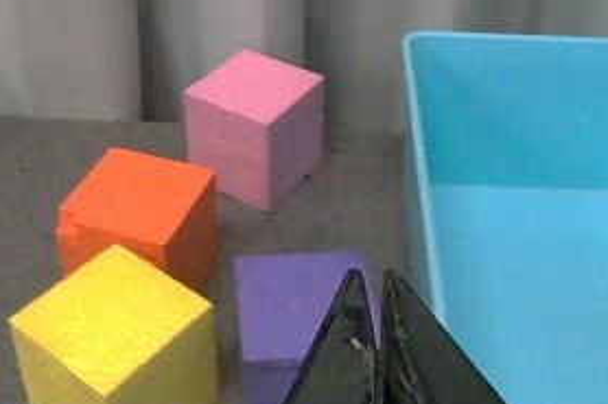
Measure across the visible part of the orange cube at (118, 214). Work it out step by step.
Real size ≈ 8.1 cm
Edges: (60, 207), (218, 226)
Apparent size = √((218 - 60)² + (226 - 207)²) = 159 px
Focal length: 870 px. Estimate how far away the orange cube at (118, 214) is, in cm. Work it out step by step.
Distance = focal length · real size / apparent size = 870 · 8.1 / 159 = 44.3 cm
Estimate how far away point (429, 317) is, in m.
0.089
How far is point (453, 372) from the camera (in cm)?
8.0
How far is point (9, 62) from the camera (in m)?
0.586
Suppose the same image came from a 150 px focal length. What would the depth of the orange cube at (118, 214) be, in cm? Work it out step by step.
Distance = focal length · real size / apparent size = 150 · 8.1 / 159 = 7.6 cm
